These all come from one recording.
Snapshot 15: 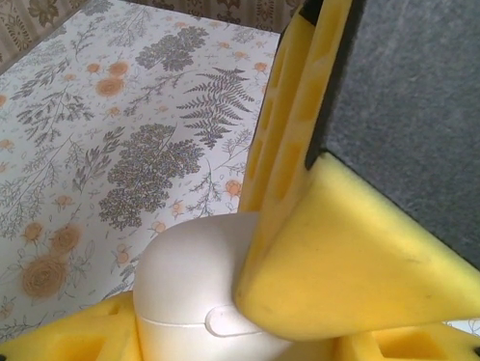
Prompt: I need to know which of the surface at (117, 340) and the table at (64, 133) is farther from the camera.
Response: the table at (64, 133)

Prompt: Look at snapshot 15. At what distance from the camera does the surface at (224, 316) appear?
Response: 6.9 cm

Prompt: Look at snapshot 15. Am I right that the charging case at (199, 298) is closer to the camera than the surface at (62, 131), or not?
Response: yep

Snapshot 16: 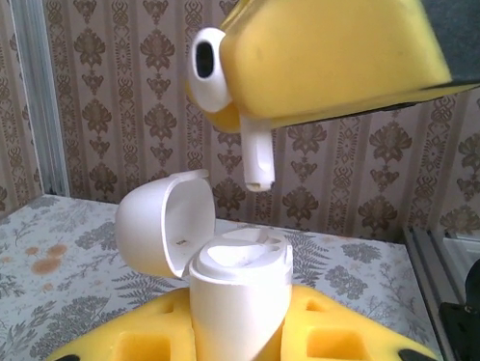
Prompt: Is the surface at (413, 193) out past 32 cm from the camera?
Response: yep

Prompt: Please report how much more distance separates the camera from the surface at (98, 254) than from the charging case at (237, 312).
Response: 51.4 cm

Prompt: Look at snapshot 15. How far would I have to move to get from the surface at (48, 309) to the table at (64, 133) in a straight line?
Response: 22.9 cm

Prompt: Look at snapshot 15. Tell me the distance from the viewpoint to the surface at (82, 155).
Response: 45.6 cm

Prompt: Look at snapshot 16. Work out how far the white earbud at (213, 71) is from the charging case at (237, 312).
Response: 4.4 cm

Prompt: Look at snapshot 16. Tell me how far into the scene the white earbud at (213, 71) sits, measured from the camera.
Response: 6.8 cm

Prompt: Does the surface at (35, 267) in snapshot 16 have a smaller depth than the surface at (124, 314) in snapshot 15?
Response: nope

